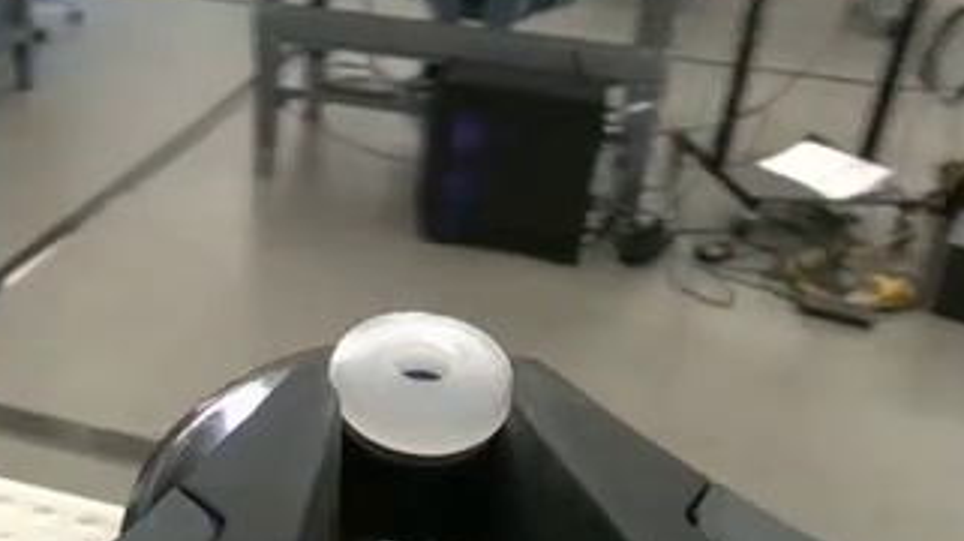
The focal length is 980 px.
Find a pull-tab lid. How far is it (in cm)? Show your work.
Location: (421, 371)
Endpoints: (334, 386), (512, 386)
Apparent size = 512 - 334 = 178 px
Real size ~ 1.8 cm
Depth = focal length * real size / apparent size = 980 * 1.8 / 178 = 9.9 cm
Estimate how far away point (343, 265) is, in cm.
268.3
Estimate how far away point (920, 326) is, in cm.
259.7
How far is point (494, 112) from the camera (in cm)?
264.2
